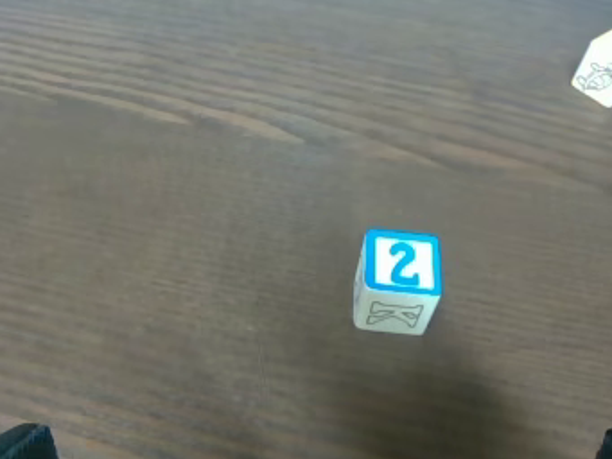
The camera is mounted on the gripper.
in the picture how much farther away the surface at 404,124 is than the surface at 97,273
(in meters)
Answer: 0.08 m
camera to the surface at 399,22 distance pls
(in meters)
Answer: 0.39 m
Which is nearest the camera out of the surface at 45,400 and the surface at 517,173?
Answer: the surface at 45,400
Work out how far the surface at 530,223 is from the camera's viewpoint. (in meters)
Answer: 0.29 m
